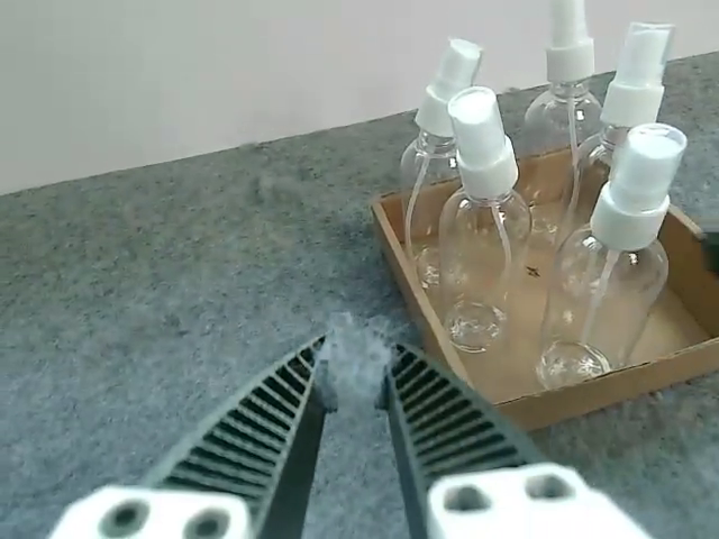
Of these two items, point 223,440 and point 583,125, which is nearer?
point 223,440

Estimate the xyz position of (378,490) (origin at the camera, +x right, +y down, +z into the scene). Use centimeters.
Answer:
(0.9, 10.2, 23.5)

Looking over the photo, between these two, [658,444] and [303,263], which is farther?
[303,263]

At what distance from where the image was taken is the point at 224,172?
0.43 meters

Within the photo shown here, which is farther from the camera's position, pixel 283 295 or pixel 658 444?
pixel 283 295

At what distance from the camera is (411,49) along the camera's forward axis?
42.7cm

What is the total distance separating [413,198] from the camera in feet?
0.89

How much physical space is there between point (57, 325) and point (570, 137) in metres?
0.33

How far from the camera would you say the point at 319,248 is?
1.154 feet

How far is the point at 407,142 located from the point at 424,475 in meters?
0.38

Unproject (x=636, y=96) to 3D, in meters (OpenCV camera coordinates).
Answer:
(0.118, -0.073, 0.216)

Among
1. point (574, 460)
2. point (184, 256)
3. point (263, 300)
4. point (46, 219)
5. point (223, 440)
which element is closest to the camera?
point (223, 440)

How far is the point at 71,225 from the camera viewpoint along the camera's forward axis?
0.40 meters

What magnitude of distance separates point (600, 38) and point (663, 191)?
350mm

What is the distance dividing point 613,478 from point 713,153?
276 millimetres

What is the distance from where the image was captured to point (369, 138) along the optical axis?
0.44 metres

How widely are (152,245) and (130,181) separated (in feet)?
0.31

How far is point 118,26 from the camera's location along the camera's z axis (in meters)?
0.38

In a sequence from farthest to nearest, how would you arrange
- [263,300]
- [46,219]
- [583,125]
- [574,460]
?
[46,219], [263,300], [583,125], [574,460]

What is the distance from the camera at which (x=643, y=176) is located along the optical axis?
0.540 feet

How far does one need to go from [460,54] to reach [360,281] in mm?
153

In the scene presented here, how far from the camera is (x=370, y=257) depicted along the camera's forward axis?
340 mm

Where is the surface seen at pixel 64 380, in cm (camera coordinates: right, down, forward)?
(-17.2, 6.5, 29.9)
